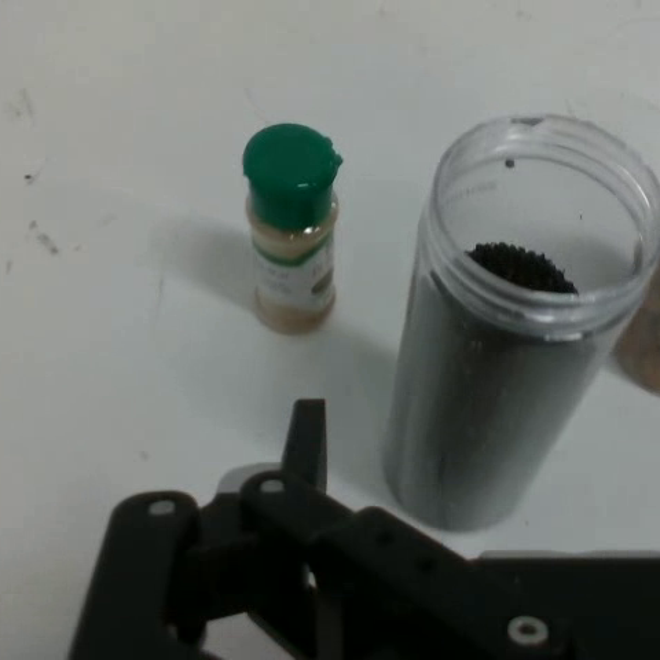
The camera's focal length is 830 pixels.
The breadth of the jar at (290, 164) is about 3.3 cm.
